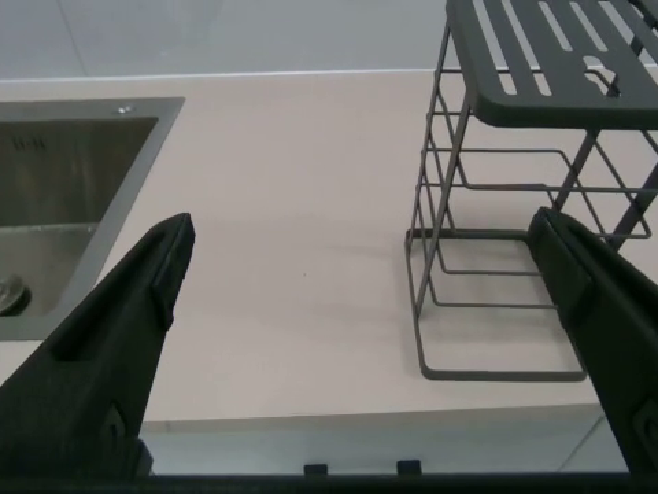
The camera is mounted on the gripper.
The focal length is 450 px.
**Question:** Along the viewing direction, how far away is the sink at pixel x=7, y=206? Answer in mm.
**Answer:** 660 mm

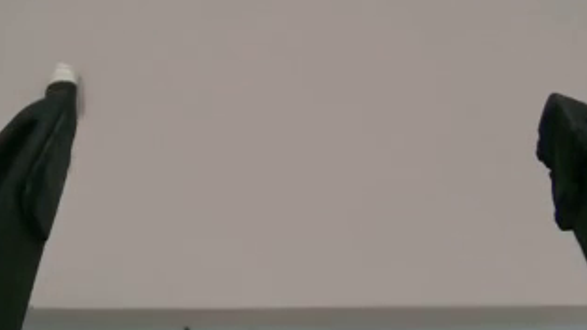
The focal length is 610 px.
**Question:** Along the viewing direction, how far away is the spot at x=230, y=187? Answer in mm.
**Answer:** 379 mm

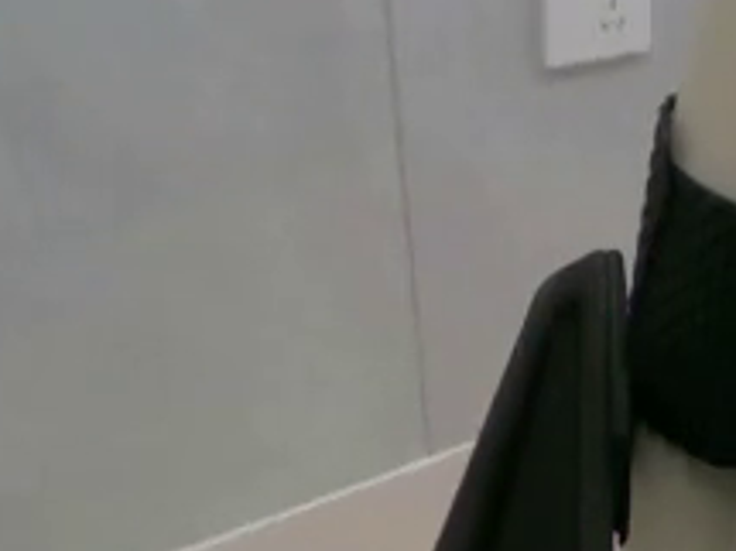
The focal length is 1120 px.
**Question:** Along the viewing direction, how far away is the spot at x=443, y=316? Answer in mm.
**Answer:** 802 mm

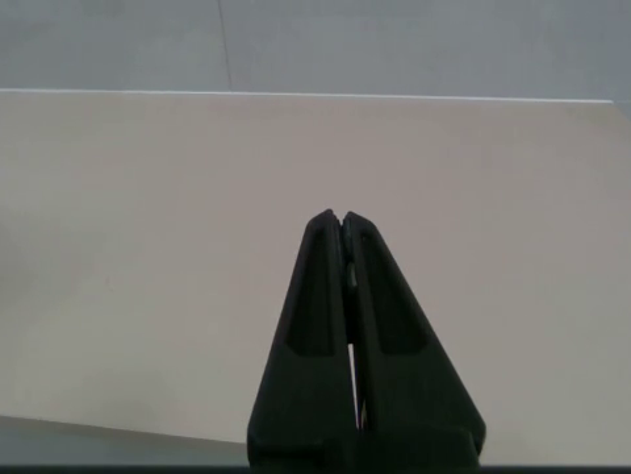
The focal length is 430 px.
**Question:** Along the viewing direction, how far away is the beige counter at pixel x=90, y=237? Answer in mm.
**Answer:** 430 mm

